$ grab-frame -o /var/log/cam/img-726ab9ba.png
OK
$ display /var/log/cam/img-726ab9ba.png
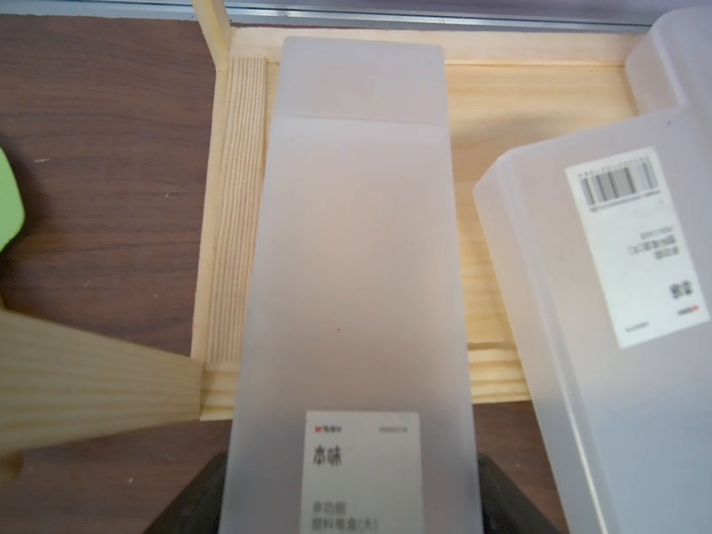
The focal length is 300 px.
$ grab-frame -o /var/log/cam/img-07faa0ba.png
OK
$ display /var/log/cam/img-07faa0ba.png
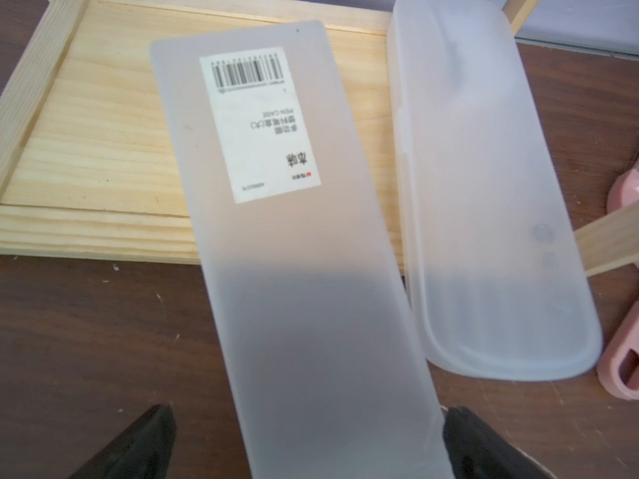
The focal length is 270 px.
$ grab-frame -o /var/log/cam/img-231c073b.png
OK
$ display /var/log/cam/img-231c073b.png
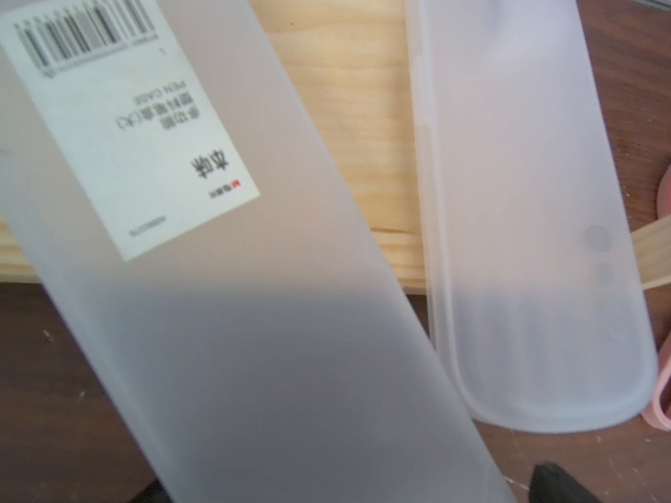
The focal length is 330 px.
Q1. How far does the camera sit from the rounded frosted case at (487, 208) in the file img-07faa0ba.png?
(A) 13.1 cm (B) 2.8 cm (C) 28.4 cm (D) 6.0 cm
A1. A

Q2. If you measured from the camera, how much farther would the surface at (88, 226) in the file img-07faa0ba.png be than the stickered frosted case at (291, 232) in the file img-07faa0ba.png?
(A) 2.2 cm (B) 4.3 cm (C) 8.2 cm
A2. A

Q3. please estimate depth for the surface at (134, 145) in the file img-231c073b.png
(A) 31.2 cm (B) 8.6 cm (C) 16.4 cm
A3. B

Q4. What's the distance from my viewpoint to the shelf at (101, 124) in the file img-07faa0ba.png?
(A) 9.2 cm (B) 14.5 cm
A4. B

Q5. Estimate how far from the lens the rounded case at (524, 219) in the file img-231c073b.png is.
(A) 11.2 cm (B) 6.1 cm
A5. A

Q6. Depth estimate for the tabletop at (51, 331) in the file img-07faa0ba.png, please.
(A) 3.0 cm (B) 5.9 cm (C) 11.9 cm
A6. C

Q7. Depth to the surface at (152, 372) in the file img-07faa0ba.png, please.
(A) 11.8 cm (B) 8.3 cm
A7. A

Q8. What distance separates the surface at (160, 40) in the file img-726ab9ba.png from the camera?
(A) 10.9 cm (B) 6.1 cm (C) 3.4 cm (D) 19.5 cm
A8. D

